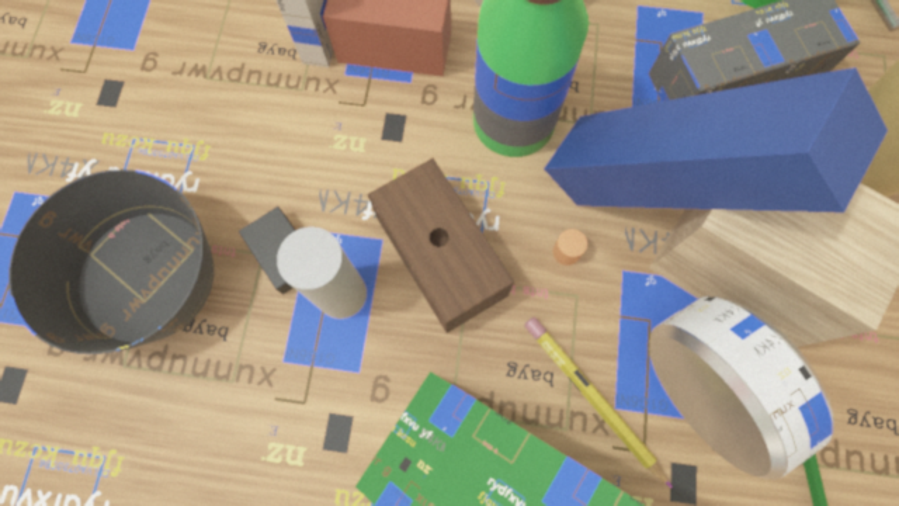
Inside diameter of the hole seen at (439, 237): 0.011 meters
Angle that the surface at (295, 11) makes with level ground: 90°
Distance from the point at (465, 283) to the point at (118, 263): 0.209 meters
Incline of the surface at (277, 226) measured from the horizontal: 0°
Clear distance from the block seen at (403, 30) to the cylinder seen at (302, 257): 0.138 meters
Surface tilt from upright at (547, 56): 27°
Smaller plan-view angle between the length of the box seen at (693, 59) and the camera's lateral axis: 18°
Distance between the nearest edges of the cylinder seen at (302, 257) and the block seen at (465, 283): 0.026 meters
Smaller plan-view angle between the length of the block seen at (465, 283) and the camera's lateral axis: 59°
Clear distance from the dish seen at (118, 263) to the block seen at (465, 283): 0.089 meters
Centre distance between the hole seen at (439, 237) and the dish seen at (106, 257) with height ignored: 0.174 meters
